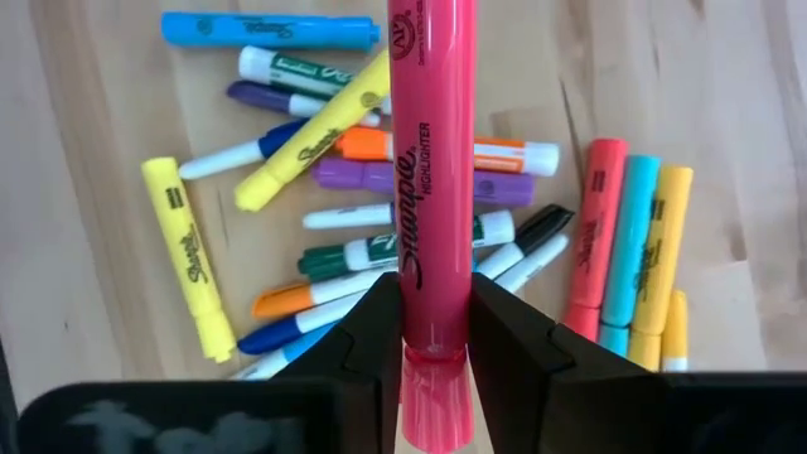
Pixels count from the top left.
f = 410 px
Would a gripper entering from the left border of the photo reach the yellow marker at (160, 172) sooner than one entering from the right border? yes
If the photo were rotated 180 degrees, which side of the purple marker at (499, 188) would the yellow marker at (160, 172) be on, left or right? right
